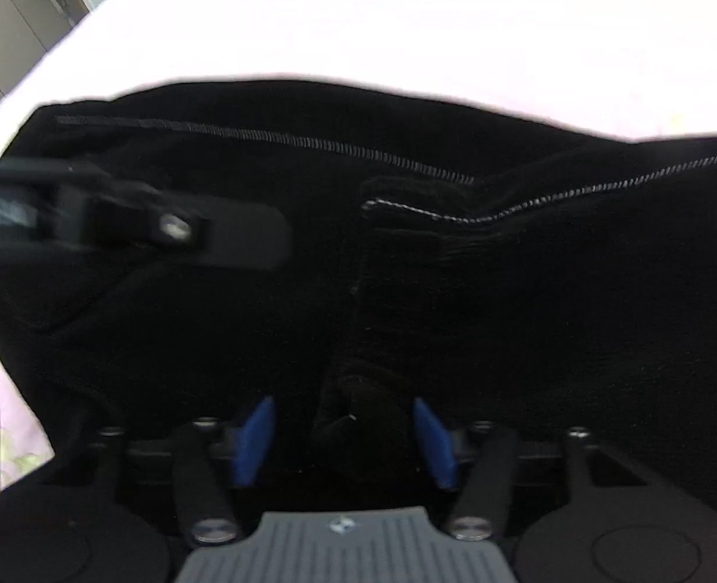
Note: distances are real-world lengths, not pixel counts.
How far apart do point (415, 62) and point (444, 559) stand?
1.152ft

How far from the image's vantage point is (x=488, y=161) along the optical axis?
0.200 m

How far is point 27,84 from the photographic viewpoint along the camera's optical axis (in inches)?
23.83

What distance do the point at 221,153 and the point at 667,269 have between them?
23.8 cm

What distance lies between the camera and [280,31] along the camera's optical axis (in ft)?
1.328

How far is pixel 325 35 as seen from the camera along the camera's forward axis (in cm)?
37.8

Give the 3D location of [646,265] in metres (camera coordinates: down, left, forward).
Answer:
(-0.012, -0.125, 0.159)

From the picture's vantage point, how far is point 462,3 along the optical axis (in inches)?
13.98

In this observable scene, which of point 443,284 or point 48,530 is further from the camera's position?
point 443,284

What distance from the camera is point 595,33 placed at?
11.37 inches

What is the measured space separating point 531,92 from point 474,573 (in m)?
0.306

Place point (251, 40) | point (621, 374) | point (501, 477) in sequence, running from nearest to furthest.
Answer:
point (501, 477)
point (621, 374)
point (251, 40)

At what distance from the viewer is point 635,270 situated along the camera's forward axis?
6.33 inches

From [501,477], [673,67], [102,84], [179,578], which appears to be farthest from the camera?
[102,84]

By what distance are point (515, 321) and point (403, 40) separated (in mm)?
291

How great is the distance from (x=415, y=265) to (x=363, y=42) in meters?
0.282

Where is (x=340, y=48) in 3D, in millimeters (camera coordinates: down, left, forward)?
(-224, 16, 358)

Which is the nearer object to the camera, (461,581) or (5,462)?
(461,581)

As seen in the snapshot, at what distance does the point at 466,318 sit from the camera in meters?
0.173

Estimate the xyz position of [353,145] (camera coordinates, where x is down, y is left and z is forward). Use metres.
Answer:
(-0.076, 0.002, 0.220)

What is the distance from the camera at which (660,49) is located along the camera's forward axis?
0.264 meters

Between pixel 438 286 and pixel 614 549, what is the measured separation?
13.3 centimetres

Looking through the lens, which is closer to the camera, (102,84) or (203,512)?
(203,512)
